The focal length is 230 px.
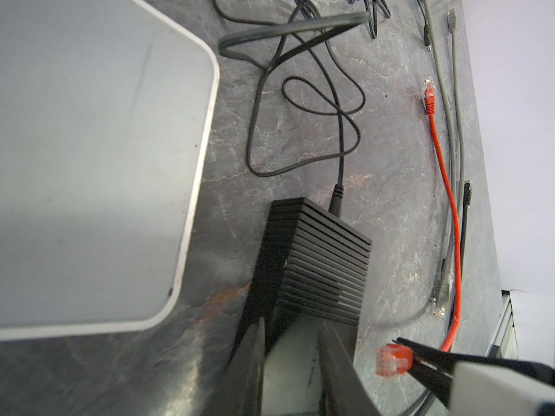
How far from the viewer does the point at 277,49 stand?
0.15m

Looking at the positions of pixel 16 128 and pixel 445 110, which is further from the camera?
pixel 445 110

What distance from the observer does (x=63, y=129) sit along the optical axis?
0.07 m

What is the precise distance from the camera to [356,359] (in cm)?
17.5

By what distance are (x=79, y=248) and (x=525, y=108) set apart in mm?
765

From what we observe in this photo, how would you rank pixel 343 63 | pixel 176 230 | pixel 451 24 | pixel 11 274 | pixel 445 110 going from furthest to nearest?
pixel 451 24, pixel 445 110, pixel 343 63, pixel 176 230, pixel 11 274

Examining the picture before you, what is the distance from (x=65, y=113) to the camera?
0.07 meters

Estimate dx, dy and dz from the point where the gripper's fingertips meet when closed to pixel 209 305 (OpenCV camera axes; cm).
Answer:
(-3.5, -0.7, 1.8)

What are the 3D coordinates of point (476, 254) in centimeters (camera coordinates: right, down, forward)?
(35.7, 7.8, 40.7)

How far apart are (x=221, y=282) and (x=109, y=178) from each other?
0.212 ft

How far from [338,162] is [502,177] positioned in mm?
581

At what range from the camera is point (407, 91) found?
10.85 inches

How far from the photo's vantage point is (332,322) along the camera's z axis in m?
0.12

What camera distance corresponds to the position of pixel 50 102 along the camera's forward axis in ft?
0.22

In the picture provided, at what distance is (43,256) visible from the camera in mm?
65

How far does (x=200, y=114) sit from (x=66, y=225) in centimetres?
5.5

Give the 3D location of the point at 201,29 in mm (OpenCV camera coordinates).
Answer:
(-38, -85, 120)

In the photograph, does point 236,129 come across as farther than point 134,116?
Yes

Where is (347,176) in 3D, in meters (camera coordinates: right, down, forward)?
(0.057, -0.024, 0.187)

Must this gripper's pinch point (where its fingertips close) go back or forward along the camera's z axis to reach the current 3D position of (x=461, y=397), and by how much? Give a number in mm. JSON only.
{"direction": "back", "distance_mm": 26}

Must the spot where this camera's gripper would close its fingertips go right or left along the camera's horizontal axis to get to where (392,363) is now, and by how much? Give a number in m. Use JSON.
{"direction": "right", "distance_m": 0.063}

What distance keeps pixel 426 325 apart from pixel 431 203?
0.14m

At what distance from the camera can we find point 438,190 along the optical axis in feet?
1.02

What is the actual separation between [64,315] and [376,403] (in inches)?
8.57

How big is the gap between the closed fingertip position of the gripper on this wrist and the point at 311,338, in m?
0.02

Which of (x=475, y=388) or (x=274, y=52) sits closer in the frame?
(x=475, y=388)

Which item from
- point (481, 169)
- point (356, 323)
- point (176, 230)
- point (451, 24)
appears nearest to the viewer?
point (176, 230)
